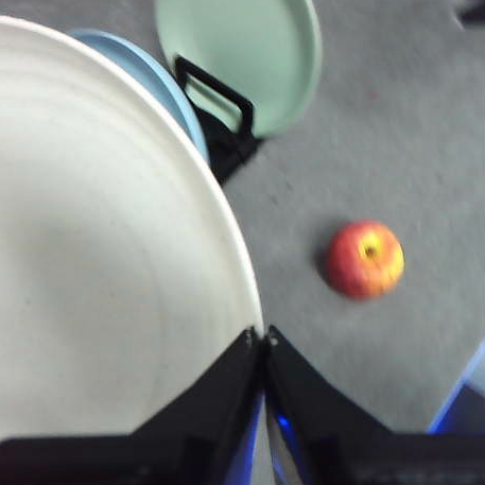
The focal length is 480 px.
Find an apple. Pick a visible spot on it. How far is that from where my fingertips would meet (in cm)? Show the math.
Where the fingertips would meet: pixel (260, 342), depth: about 13.3 cm
Apple: pixel (364, 259), depth: about 44.7 cm
Forward = object depth - fingertip depth = 44.7 - 13.3 = 31.4 cm
Right of the fingertips: about 9.7 cm
Down from the fingertips: about -1.3 cm
Straight-line distance = sqrt(forward^2 + right^2 + down^2) = sqrt(31.4^2 + 9.7^2 + (-1.3)^2) = 32.9 cm
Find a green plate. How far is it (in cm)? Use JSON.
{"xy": [254, 37], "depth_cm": 49.5}
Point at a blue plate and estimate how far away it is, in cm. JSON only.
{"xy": [119, 50], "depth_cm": 39.2}
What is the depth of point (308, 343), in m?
0.471
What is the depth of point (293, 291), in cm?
49.2
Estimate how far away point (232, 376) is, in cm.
10.0
